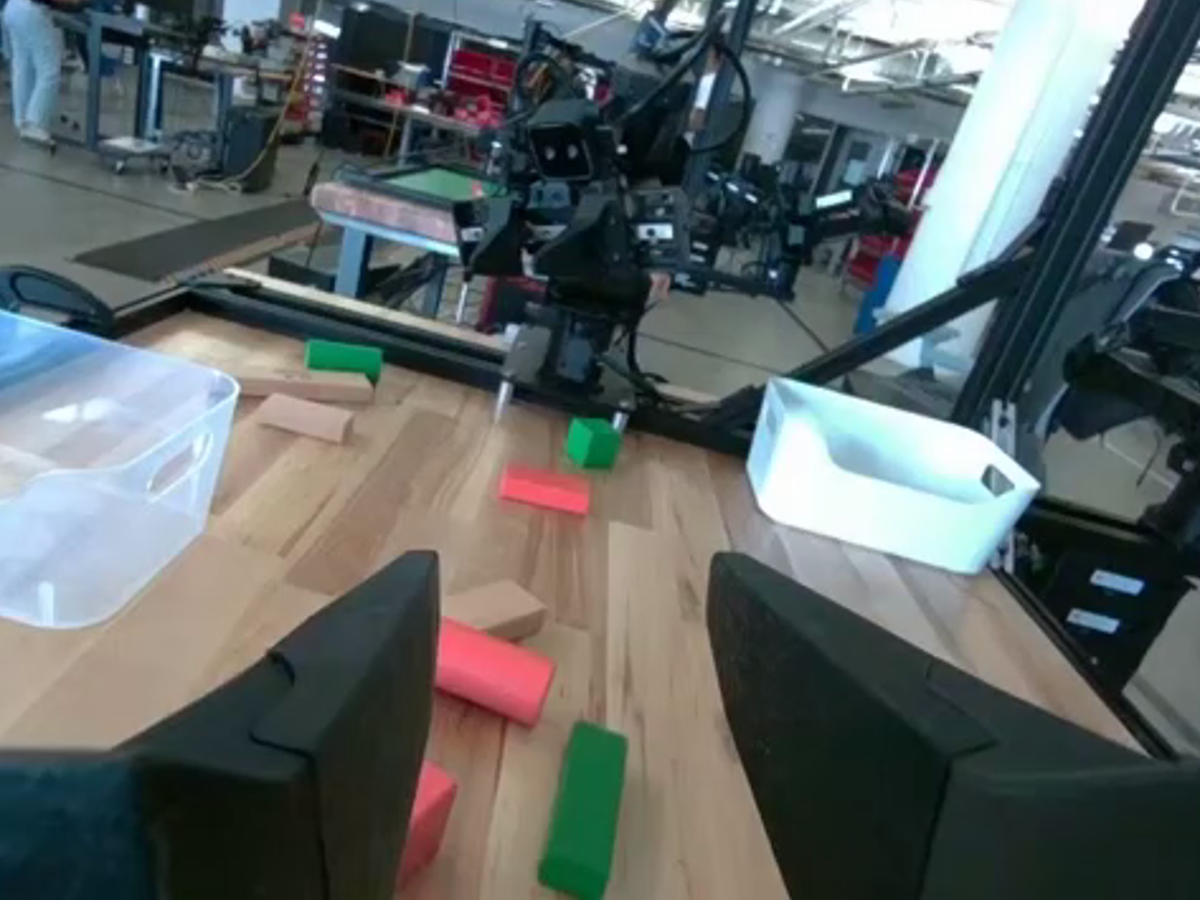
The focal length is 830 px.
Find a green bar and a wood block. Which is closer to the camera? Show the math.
Green bar: at (577, 858), depth ~ 28.3 cm
Wood block: at (498, 609), depth ~ 41.1 cm
Compare the depths: 28.3 < 41.1
Closer to the camera: green bar
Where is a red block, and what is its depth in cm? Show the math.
Pixel: (493, 673)
Endpoints: (476, 702), (501, 641)
Apparent size = sqrt((501 - 476)**2 + (702 - 641)**2) = 66 px
True size ~ 2.8 cm
Depth = focal length * true size / apparent size = 830 * 2.8 / 66 = 35.2 cm
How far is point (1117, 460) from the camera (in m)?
2.01
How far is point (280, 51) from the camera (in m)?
4.20
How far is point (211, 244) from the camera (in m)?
3.99
